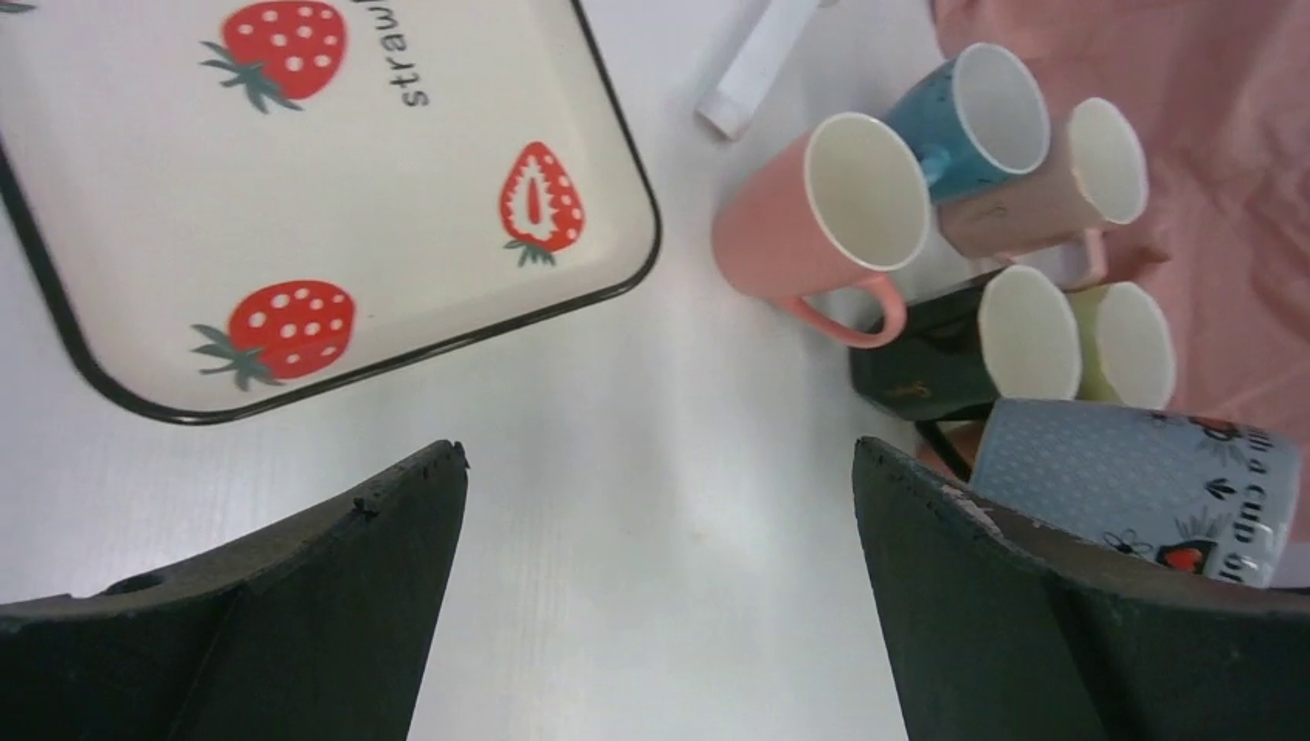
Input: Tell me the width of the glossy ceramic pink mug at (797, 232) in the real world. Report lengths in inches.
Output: ~3.6in
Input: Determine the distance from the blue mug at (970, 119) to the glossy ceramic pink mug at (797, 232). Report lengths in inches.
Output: ~6.5in
